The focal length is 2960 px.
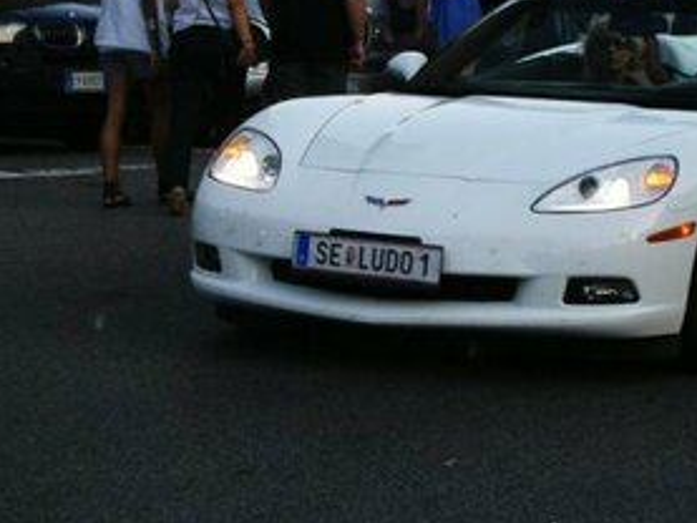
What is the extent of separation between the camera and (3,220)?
1385 cm

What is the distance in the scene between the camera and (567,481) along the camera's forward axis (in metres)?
7.30

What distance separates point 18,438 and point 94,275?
3.79m

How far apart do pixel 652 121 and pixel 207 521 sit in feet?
10.2

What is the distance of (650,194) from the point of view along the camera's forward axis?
888 cm

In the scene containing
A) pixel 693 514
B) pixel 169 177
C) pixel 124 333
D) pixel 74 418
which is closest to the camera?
pixel 693 514

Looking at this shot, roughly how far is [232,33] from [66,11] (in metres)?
4.12

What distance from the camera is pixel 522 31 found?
10.3 meters

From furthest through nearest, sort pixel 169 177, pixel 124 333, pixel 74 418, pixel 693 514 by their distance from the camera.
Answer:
pixel 169 177 → pixel 124 333 → pixel 74 418 → pixel 693 514

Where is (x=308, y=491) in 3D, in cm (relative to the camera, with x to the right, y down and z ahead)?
(-10, 55, 712)

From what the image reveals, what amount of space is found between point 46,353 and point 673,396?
2.04m

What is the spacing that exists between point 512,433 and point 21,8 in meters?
10.3

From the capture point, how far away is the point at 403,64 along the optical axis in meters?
10.4

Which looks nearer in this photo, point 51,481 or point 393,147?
point 51,481

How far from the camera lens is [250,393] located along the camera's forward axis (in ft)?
28.2

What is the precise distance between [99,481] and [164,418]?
3.18ft

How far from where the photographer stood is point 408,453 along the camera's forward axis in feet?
25.1

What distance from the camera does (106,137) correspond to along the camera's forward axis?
14.5 metres

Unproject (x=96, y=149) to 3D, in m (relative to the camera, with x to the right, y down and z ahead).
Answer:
(-1.60, -0.71, 18.83)

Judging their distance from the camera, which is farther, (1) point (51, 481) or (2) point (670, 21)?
(2) point (670, 21)

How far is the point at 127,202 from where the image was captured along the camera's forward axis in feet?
47.8

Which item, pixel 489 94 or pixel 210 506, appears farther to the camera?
pixel 489 94

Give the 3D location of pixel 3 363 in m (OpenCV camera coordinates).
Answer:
(-1.07, 0.32, 9.18)
